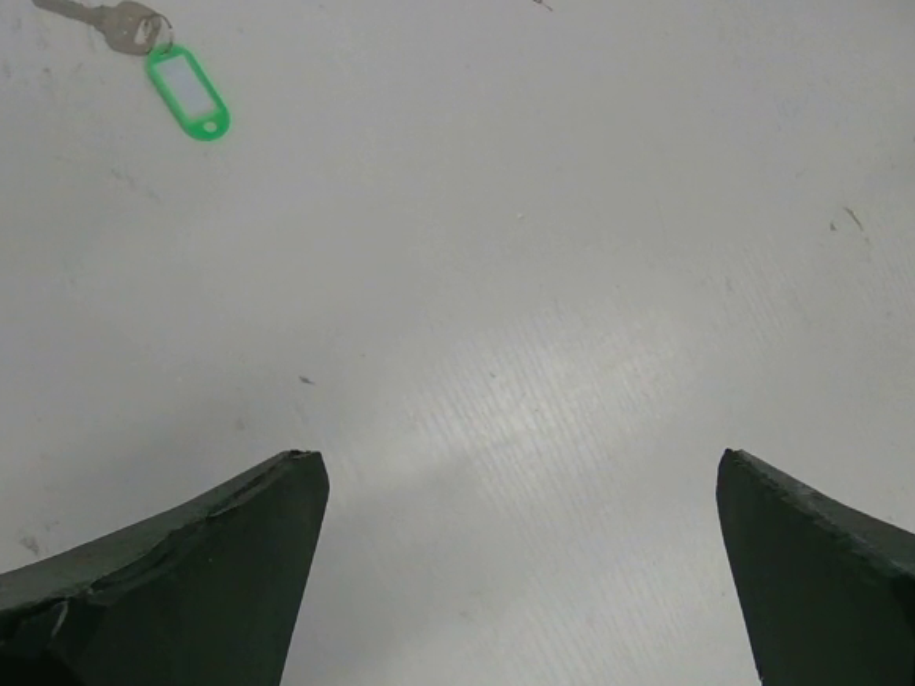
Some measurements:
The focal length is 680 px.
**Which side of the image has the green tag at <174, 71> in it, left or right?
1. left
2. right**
1

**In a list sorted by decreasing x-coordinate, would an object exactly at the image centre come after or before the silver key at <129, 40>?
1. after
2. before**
2

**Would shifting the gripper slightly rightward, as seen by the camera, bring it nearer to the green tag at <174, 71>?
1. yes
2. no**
2

